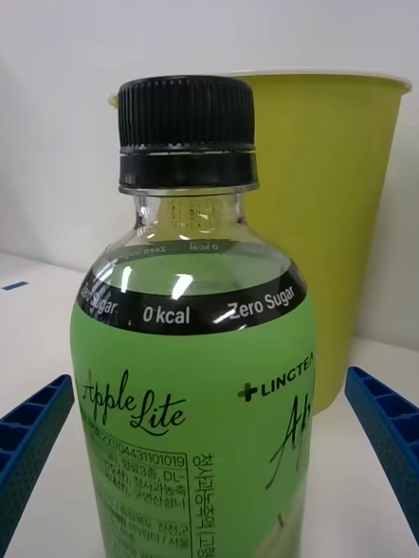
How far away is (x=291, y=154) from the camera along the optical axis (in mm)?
189

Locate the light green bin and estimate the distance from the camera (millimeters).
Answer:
[339,216], 216 millimeters

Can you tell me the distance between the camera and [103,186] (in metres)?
0.548

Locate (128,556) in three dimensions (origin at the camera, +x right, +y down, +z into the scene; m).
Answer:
(-0.020, 0.070, 0.093)

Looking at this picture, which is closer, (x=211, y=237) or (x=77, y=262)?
(x=211, y=237)

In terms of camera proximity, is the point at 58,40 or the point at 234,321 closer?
the point at 234,321

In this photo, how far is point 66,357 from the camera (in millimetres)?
375

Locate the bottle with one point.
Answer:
(197, 396)

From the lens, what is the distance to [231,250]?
0.080 meters

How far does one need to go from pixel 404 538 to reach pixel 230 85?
0.235 m

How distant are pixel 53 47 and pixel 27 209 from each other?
28.1 centimetres

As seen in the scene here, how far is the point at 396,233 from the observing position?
0.349m

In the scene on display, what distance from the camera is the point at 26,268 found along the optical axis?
664 millimetres

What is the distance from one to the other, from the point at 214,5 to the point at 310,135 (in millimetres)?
274

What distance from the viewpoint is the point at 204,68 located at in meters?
0.394

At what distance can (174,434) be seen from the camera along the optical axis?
74 mm

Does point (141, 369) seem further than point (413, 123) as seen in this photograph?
No

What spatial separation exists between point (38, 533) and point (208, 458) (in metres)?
0.187

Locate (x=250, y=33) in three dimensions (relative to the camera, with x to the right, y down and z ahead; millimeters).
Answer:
(40, -238, 354)
